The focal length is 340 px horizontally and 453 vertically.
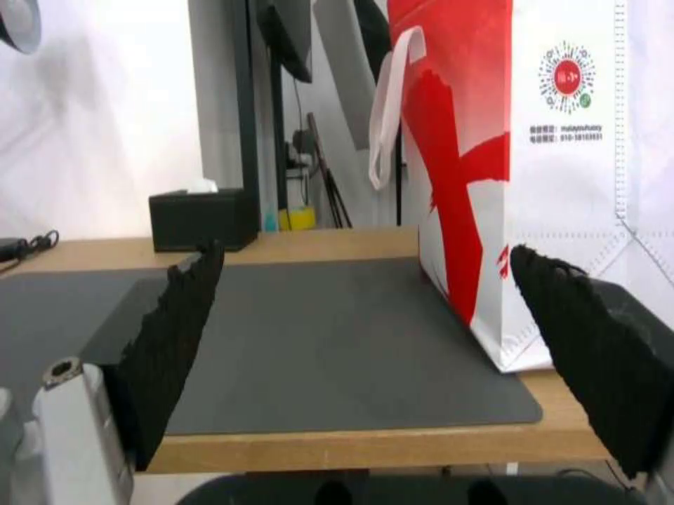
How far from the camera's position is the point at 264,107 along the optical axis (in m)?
1.16

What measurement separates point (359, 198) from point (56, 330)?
2.60 meters

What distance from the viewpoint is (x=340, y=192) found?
2923 millimetres

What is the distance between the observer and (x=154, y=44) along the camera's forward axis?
0.83 meters

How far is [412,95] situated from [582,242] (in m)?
0.19

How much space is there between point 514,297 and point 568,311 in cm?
22.0

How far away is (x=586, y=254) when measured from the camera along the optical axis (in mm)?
283

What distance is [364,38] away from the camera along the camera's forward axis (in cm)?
170.4

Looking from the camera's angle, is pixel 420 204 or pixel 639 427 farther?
pixel 420 204

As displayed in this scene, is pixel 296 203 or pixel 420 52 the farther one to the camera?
pixel 296 203

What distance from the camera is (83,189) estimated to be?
890mm

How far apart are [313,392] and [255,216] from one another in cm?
56.6

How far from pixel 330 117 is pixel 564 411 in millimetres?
2726

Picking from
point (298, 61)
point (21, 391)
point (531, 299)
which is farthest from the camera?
point (298, 61)

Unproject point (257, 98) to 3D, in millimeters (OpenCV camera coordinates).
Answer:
(-259, -369, 1080)

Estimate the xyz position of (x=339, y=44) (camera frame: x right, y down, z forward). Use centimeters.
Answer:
(0.0, -81.5, 177.1)

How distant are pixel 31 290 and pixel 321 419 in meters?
0.56

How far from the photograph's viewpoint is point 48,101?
858 mm

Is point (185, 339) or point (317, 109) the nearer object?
point (185, 339)

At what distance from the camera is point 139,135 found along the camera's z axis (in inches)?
34.10

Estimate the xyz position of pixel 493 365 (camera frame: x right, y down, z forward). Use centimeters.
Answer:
(14.4, 7.8, 32.1)

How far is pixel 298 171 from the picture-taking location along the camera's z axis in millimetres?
1989

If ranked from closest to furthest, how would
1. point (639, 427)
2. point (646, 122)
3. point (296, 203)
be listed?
point (639, 427)
point (646, 122)
point (296, 203)
